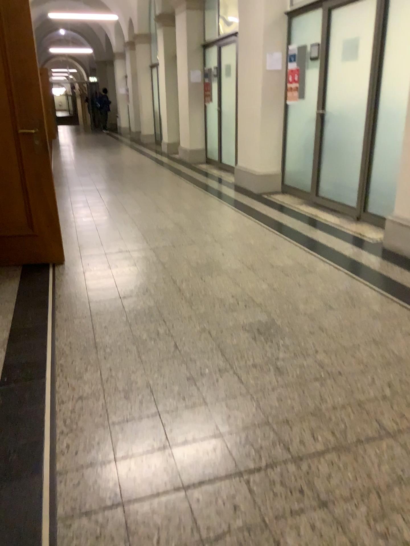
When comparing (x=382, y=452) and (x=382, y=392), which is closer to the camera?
(x=382, y=452)

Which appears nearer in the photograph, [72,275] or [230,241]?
[72,275]

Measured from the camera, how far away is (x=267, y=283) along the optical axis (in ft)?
10.5

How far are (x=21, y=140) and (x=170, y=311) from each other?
1.70 m

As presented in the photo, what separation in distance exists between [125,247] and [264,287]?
145 cm

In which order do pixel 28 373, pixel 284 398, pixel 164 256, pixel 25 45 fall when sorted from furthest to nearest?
1. pixel 164 256
2. pixel 25 45
3. pixel 28 373
4. pixel 284 398

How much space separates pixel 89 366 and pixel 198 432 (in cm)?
72

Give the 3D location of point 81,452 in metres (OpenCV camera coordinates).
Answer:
(-0.45, 0.68, 1.66)

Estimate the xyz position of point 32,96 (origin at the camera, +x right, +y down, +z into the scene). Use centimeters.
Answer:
(-121, -120, 317)

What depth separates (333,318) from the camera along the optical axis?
8.75 ft

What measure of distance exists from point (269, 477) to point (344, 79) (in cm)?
451

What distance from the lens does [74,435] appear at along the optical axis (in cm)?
174

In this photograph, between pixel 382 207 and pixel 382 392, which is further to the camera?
pixel 382 207

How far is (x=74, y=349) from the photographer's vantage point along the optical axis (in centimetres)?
236

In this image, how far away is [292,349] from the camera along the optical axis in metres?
2.33

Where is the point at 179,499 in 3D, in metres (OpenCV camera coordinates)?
(-0.08, 0.75, 1.45)

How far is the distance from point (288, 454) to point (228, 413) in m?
0.31

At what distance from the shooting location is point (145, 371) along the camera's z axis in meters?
2.16

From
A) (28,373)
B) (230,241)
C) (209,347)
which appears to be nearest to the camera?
(28,373)

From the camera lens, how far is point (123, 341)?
95.8 inches

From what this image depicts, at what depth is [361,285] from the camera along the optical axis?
3.12 metres

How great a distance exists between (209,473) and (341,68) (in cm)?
463

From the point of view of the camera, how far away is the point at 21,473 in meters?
1.57
